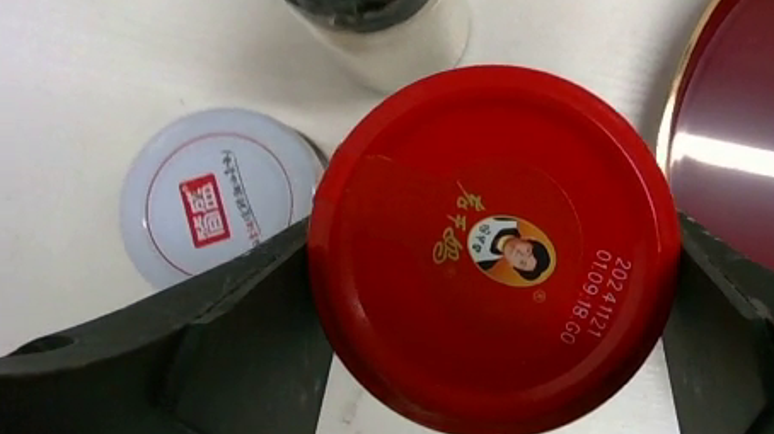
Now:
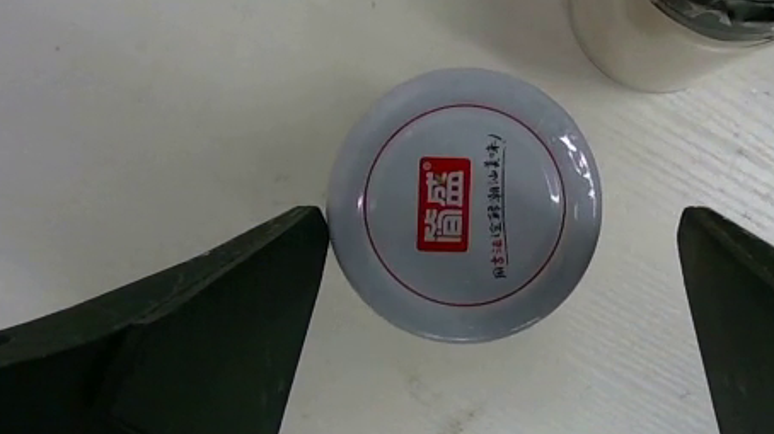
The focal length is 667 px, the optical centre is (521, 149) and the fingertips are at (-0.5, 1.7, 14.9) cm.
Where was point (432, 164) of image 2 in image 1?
[187, 185]
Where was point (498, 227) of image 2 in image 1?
[247, 212]
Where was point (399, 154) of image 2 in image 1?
[163, 186]
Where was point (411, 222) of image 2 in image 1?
[185, 229]
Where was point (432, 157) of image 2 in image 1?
[186, 181]
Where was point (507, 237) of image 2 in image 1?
[255, 217]
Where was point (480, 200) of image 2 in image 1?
[229, 199]
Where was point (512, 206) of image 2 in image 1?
[253, 195]
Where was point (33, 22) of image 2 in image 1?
out of view
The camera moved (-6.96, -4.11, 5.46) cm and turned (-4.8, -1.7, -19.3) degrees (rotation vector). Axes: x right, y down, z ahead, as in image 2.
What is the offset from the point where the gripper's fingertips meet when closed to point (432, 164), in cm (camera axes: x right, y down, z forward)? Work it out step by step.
Match in image 1: (187, 185)
Lens distortion: small
With the camera's turn undone = (187, 185) rotated by (4.8, 1.7, 19.3) degrees = (225, 22)
Shift in x = 225 - 432 = -207 px
Pixels from centre = 225 - 521 = -296 px
Depth = (focal length × move right - pixels from centre × move ahead) / shift = (667 × (-6.96) - (-296) × 5.46) / (-207) = (-4642.32 - (-1616.16)) / (-207) = -3026.16 / (-207) = 14.6 cm
Right of the camera = (x - centre x) × depth / focal length = (432 - 521) × 14.6 / 667 = -1.9 cm
Down from the camera = (y - centre y) × depth / focal length = (164 - 149) × 14.6 / 667 = 0.3 cm
Offset = (right, down, depth) - fingertips = (-1.9, 0.3, 14.6) - (-0.5, 1.7, 14.9) = (-1.4, -1.4, -0.3) cm
Between the fingers? maybe
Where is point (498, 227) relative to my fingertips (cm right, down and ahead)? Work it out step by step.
Match in image 1: (247, 212)
Lens distortion: small
With the camera's turn undone = (247, 212) rotated by (4.8, 1.7, 19.3) degrees = (273, 67)
Shift in x = 273 - 498 = -225 px
Pixels from centre = 273 - 521 = -248 px
Depth = (focal length × move right - pixels from centre × move ahead) / shift = (667 × (-6.96) - (-248) × 5.46) / (-225) = (-4642.32 - (-1354.08)) / (-225) = -3288.24 / (-225) = 14.6 cm
Right of the camera = (x - centre x) × depth / focal length = (498 - 521) × 14.6 / 667 = -0.5 cm
Down from the camera = (y - centre y) × depth / focal length = (227 - 149) × 14.6 / 667 = 1.7 cm
Offset = (right, down, depth) - fingertips = (-0.5, 1.7, 14.6) - (-0.5, 1.7, 14.9) = (0.0, 0.0, -0.3) cm
Between the fingers? yes
